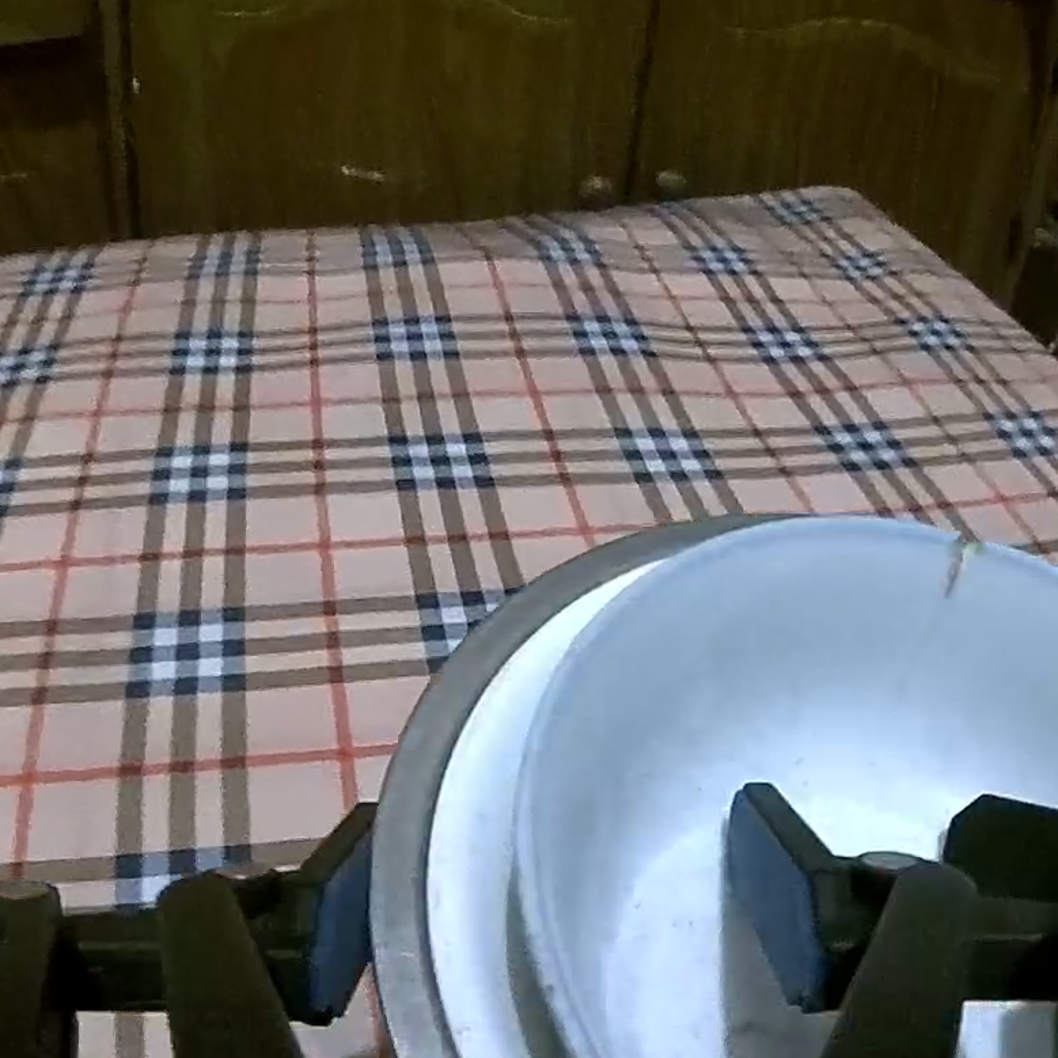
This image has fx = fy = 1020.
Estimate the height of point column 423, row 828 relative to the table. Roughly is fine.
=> It's 6 inches up.
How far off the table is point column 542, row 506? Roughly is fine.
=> Its height is 0 inches.
